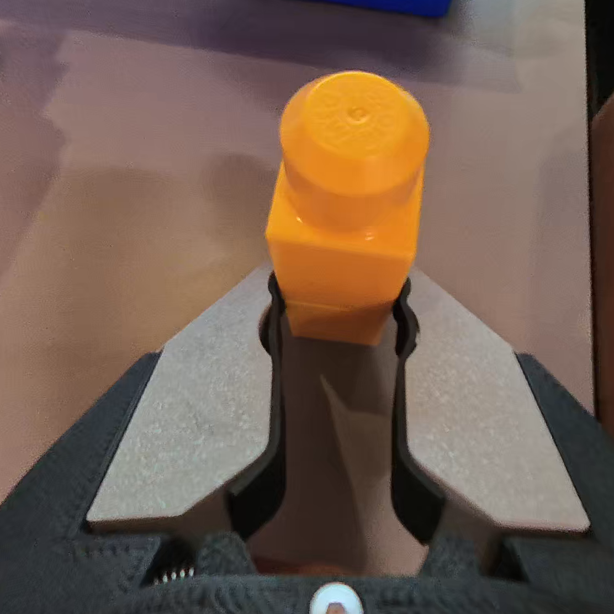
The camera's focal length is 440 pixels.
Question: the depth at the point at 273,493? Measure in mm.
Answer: 76

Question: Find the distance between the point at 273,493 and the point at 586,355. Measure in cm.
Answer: 13.6

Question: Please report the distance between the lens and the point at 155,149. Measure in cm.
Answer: 19.3

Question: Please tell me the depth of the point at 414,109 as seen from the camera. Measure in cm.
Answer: 7.6

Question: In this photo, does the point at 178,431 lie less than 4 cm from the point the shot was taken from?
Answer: No

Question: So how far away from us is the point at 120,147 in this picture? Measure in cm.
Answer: 19.4

